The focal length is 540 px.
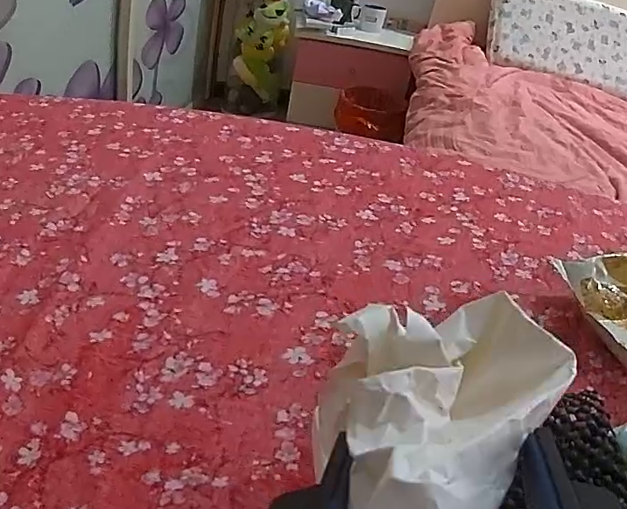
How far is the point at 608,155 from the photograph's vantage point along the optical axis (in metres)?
1.256

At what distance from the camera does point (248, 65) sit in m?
2.040

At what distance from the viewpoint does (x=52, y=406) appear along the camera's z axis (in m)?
0.199

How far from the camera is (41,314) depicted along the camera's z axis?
23.9cm

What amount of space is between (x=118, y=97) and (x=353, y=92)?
2.685 ft

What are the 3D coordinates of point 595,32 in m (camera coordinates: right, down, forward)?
(0.986, -0.869, 1.695)

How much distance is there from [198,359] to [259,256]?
0.263ft

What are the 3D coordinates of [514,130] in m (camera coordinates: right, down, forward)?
(0.473, -0.311, 1.224)

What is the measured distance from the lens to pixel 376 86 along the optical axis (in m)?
1.843

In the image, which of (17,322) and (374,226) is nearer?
(17,322)

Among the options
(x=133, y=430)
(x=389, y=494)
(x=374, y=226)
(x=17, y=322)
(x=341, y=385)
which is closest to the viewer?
(x=389, y=494)

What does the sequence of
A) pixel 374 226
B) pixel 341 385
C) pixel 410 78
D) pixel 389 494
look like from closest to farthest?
pixel 389 494, pixel 341 385, pixel 374 226, pixel 410 78

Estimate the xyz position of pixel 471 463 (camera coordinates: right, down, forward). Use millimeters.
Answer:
(28, 39, 91)

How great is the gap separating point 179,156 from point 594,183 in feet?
3.184

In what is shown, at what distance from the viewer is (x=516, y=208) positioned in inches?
14.89

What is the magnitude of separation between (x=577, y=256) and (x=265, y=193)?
0.214 m

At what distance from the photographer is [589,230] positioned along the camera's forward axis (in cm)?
37.0

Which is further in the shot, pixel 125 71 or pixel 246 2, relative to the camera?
pixel 246 2

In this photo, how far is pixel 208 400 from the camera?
0.213 meters

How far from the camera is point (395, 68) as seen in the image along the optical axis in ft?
5.883

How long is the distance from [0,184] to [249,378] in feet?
0.790

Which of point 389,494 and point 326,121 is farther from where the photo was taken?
point 326,121

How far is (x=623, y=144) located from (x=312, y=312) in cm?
142.8
